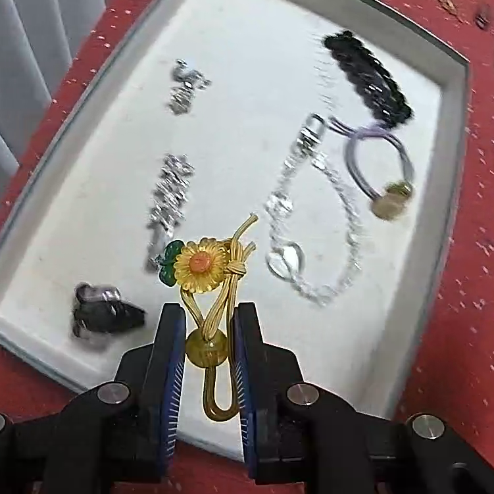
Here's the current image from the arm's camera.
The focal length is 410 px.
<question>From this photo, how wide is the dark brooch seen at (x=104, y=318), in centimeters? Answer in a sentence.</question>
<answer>The estimated width of the dark brooch seen at (x=104, y=318) is 2.4 centimeters.</answer>
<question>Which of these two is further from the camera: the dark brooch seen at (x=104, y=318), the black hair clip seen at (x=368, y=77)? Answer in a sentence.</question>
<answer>Out of the dark brooch seen at (x=104, y=318) and the black hair clip seen at (x=368, y=77), the one further from the camera is the black hair clip.</answer>
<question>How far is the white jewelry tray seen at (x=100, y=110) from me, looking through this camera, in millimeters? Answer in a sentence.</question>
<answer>Relative to the camera, the white jewelry tray seen at (x=100, y=110) sits at a depth of 217 millimeters.</answer>
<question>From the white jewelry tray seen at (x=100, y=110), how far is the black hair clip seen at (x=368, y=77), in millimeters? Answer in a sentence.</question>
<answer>The estimated distance from the black hair clip seen at (x=368, y=77) to the white jewelry tray seen at (x=100, y=110) is 174 millimeters.</answer>
